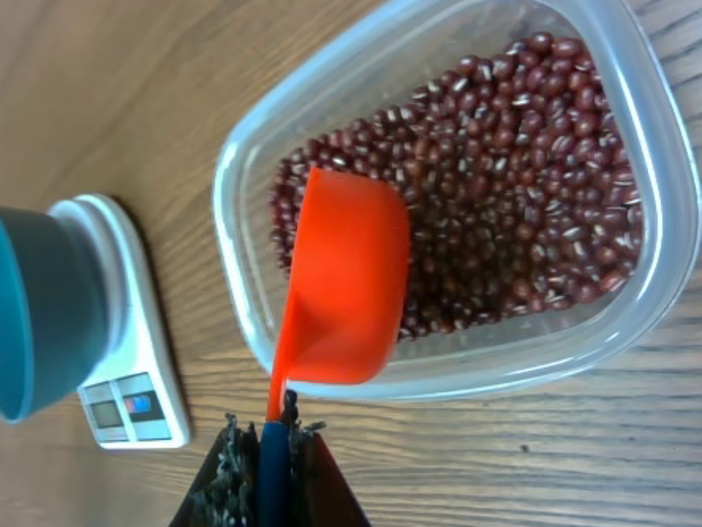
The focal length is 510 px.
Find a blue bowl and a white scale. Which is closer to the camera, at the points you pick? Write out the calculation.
Blue bowl: pixel (29, 269), depth ≈ 33.4 cm
White scale: pixel (130, 396), depth ≈ 41.9 cm
Compare the depths: 33.4 < 41.9
Closer: blue bowl
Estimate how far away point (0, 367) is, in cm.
44.0
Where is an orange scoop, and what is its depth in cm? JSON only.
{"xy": [351, 241], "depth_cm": 13.4}
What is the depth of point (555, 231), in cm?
16.9
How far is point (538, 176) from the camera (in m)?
0.170
